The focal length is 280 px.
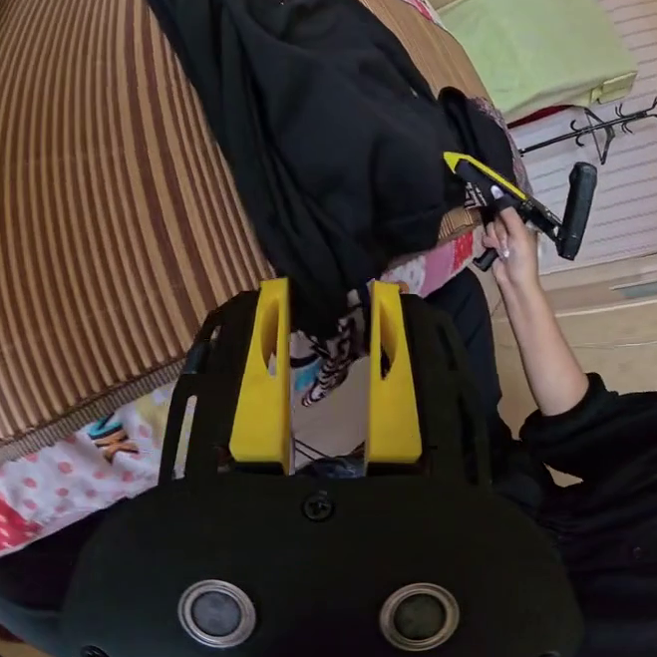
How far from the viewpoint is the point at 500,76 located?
4.247 feet

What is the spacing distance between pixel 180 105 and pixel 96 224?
0.134m

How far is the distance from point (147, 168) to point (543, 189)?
304.4 centimetres

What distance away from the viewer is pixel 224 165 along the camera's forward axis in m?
0.210

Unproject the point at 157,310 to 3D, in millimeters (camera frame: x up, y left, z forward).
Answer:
(10, 122, 180)

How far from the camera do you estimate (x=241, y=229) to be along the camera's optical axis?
0.224 m

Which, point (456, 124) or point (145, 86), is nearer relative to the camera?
point (145, 86)

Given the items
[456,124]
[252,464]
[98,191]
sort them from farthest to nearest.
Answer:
1. [456,124]
2. [98,191]
3. [252,464]

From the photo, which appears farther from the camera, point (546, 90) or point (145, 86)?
point (546, 90)

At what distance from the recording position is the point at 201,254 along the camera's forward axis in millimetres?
203

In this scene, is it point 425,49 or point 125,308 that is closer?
point 125,308

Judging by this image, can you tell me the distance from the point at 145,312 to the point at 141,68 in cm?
22.5

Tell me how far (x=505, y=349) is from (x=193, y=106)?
74.01 inches

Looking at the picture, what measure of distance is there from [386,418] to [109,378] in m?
0.177

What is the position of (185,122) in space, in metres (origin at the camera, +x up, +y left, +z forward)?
(0.176, 0.128, 0.185)

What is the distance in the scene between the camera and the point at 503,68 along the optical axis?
48.85 inches

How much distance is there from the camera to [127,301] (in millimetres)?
166

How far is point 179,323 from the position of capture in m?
0.191

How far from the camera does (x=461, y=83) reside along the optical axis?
0.694m

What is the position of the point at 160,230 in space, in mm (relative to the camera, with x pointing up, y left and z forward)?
(69, 127, 181)

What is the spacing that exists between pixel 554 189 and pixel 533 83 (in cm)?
105.8

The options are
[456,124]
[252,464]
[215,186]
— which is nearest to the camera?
[252,464]

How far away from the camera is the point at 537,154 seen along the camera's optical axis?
182.4 centimetres
